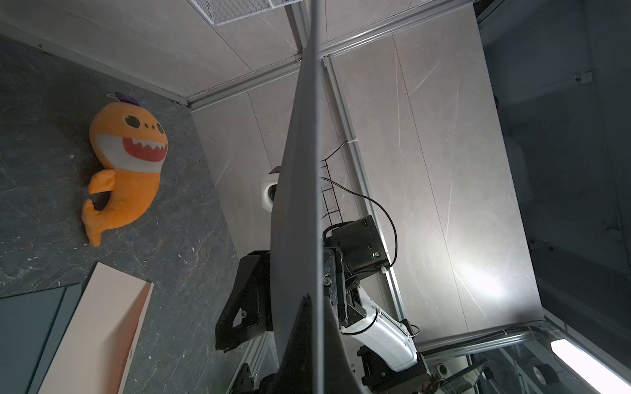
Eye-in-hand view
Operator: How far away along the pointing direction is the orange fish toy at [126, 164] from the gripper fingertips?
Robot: 0.287 m
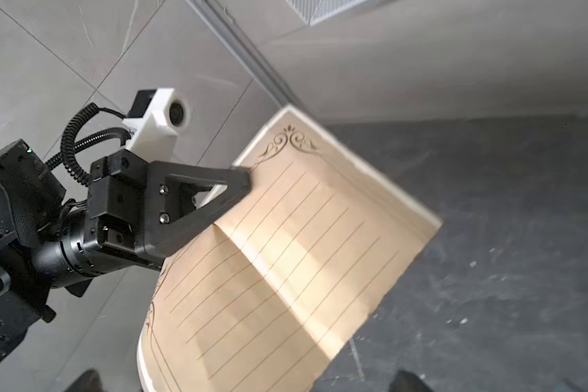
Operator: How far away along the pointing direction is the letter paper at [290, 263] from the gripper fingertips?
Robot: 0.116 m
